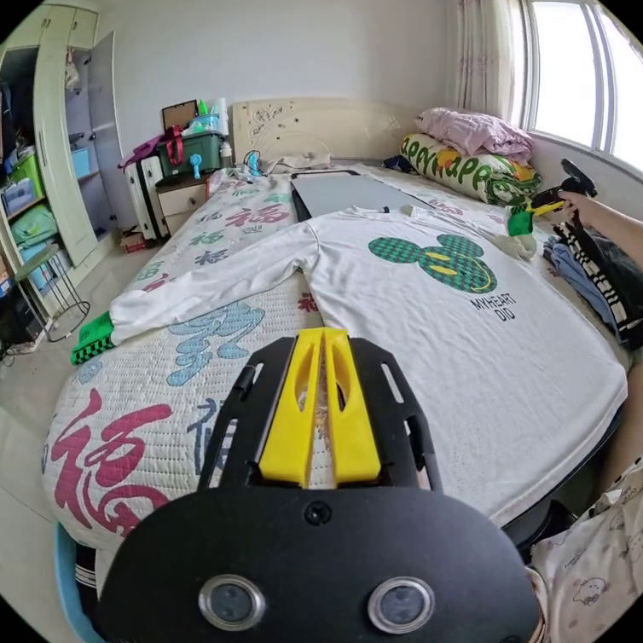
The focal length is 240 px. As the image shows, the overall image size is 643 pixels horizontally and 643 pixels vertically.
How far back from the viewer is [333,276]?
2.084 feet

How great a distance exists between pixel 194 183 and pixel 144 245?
128.3cm

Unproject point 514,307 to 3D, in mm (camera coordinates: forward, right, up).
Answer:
(538, 537, 42)

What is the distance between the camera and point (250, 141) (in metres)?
2.542

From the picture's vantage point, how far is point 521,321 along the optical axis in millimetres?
496

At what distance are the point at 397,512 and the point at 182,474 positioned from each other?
36.9 cm

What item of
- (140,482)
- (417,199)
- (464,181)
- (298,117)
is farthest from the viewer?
(298,117)

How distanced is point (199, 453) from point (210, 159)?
3152mm

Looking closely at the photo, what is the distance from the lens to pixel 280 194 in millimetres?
1477

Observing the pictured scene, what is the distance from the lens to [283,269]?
0.665m

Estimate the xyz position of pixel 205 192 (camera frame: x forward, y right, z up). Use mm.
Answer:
(2271, -1298, 1443)

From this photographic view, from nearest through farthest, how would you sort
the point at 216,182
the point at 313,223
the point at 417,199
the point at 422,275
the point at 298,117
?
the point at 422,275 → the point at 313,223 → the point at 417,199 → the point at 216,182 → the point at 298,117

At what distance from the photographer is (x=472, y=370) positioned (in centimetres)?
40.1

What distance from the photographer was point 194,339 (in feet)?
1.648

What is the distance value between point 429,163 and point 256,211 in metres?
2.064

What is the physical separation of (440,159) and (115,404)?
290.0 cm

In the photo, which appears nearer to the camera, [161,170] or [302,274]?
[302,274]

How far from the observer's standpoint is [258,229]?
3.200ft

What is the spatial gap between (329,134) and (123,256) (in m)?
3.404

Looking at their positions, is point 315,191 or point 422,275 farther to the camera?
point 315,191

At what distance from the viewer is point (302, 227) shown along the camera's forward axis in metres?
0.886

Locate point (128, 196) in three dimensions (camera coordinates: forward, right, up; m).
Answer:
(2.399, -2.671, 1.739)

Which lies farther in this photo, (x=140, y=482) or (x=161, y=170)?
(x=161, y=170)
